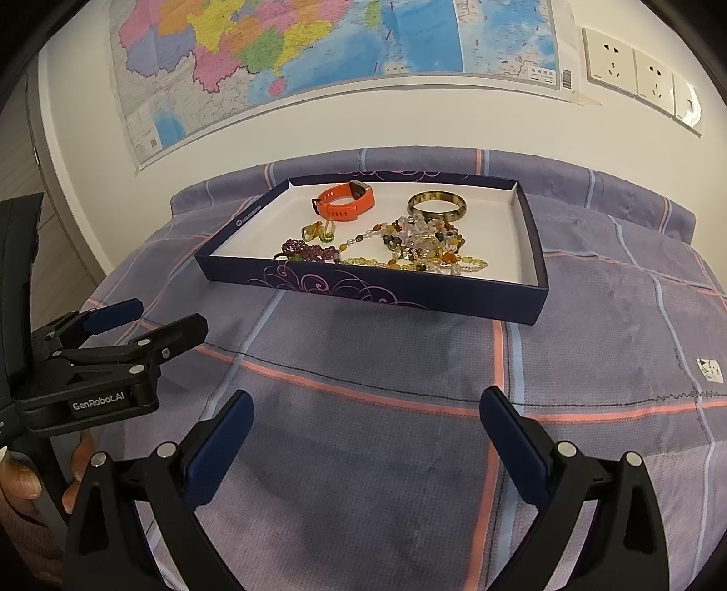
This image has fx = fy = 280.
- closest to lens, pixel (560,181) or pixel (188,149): pixel (560,181)
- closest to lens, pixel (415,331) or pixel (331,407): pixel (331,407)
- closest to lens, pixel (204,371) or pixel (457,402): pixel (457,402)
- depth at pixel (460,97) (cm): 27.1
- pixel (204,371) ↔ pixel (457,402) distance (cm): 16.7
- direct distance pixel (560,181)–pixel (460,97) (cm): 17.5
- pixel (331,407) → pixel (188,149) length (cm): 61.1
